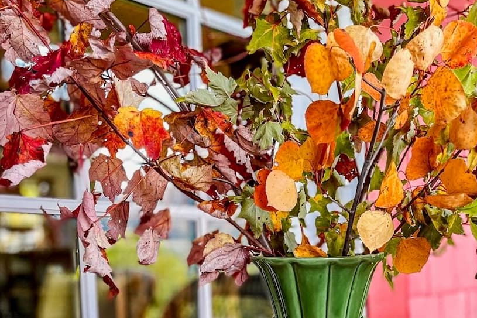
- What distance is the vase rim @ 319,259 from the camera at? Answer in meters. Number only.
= 0.912
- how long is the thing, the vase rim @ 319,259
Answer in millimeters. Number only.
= 146
